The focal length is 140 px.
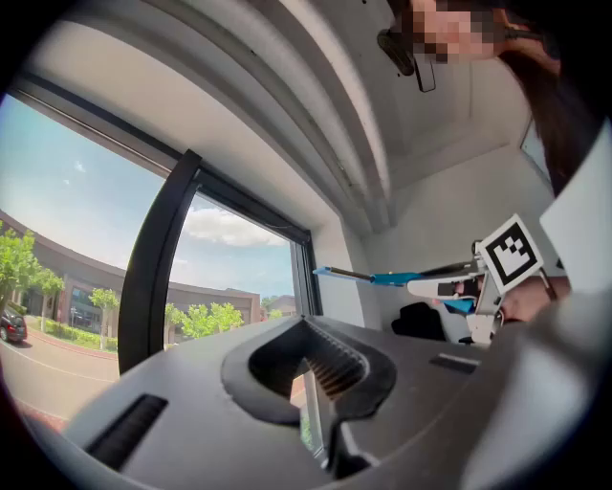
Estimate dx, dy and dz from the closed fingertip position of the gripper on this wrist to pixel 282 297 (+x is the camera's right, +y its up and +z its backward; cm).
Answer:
(-13.1, -25.3, -69.5)

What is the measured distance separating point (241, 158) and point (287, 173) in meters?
0.22

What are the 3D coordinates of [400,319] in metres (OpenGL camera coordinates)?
(0.985, -0.760, -1.204)

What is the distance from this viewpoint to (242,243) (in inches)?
26.54

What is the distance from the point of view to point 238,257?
0.64 meters

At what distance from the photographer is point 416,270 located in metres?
1.34

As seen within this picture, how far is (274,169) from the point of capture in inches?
24.54

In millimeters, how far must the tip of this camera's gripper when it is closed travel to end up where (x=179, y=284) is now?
523

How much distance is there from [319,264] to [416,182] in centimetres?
183.3

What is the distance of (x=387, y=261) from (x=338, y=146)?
138.4 centimetres

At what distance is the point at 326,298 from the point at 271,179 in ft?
2.57

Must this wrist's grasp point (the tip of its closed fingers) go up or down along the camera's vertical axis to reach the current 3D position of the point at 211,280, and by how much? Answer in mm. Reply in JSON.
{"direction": "down", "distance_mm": 89}

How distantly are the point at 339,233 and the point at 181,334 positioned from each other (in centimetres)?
99.2

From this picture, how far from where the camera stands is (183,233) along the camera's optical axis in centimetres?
44.4

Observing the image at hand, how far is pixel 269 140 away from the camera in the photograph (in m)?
0.51

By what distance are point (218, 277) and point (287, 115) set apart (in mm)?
816

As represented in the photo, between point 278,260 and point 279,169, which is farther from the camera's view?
point 278,260

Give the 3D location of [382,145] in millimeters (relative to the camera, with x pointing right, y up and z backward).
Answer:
(481, 608, -713)

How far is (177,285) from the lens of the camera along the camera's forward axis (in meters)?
0.38

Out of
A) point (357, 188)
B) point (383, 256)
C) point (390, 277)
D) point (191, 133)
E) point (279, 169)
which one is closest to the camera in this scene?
point (390, 277)

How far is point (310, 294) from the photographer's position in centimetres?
91.7

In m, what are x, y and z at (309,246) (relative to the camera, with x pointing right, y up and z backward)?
(0.043, -0.012, -1.081)

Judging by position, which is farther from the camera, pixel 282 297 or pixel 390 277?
pixel 282 297

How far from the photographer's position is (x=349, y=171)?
35.81 inches

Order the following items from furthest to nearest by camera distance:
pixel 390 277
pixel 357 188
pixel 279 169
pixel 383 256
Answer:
1. pixel 383 256
2. pixel 357 188
3. pixel 279 169
4. pixel 390 277

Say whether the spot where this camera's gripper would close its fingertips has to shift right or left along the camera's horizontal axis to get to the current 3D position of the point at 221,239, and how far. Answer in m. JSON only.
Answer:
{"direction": "left", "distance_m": 0.371}

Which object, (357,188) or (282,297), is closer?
(282,297)
